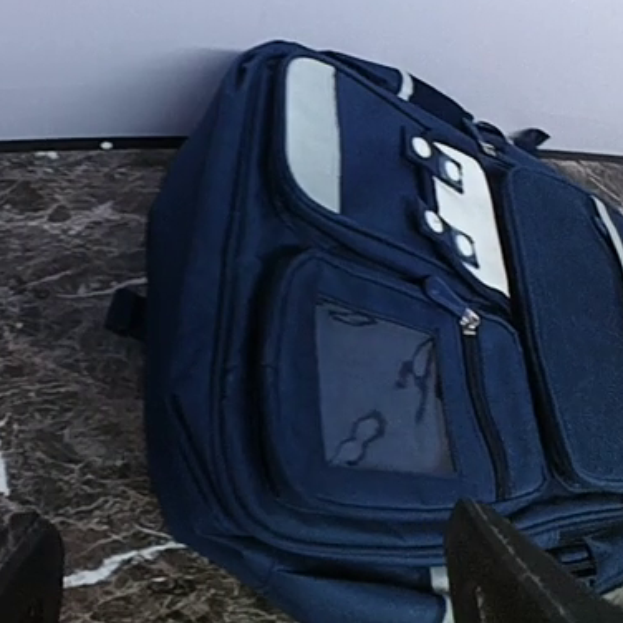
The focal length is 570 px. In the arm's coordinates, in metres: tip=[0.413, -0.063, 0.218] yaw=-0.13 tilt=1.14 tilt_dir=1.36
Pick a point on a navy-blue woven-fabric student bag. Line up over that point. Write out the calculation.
Navy-blue woven-fabric student bag: at (401, 322)
Where the gripper would land: (184, 609)
Gap right in the image ≈ 0.100 m
Gap up in the image ≈ 0.133 m
Image right, in the arm's axes = (cos(yaw), sin(yaw)) = (cos(-0.13), sin(-0.13)) = (0.992, -0.130)
Image up, in the arm's axes = (-sin(yaw), cos(yaw)) = (0.130, 0.992)
Move = gap right × image right + gap up × image up = 0.100 × (0.992, -0.130) + 0.133 × (0.130, 0.992) = (0.116, 0.119) m
Goal = tip + move = (0.413, -0.063) + (0.116, 0.119) = (0.529, 0.056) m
Distance to move = √(0.116² + 0.119²) = 0.166 m
Lined up before moving (within 0.02 m)? 0.166 ≥ 0.02, so no
